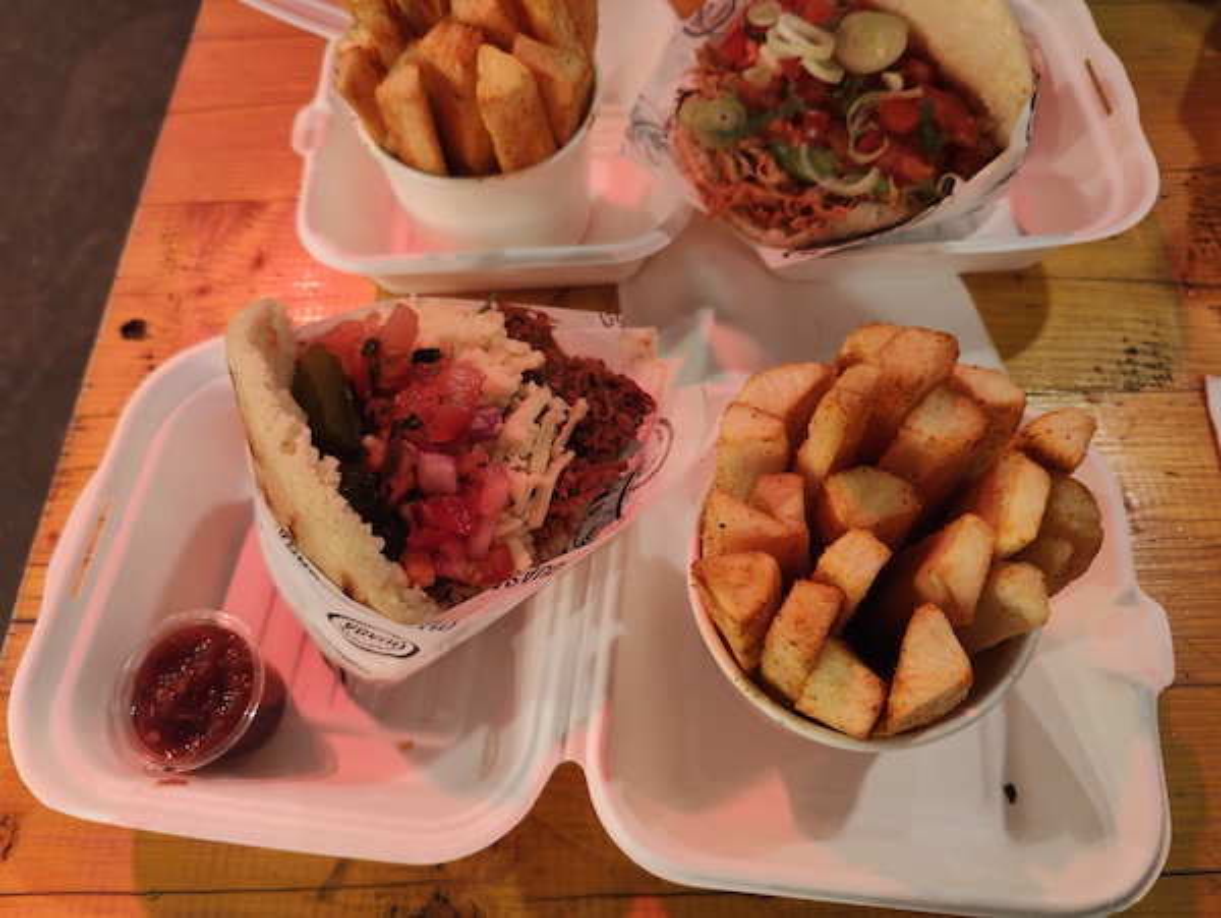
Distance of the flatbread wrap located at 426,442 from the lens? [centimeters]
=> 35.7 cm, roughly.
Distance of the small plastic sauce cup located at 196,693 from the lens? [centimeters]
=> 37.2 cm, roughly.
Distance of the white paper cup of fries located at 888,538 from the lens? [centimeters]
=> 29.7 cm, roughly.
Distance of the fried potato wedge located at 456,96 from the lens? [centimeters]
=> 39.5 cm, roughly.
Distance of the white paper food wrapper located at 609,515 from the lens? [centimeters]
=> 37.5 cm, roughly.
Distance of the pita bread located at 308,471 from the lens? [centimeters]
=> 32.6 cm, roughly.
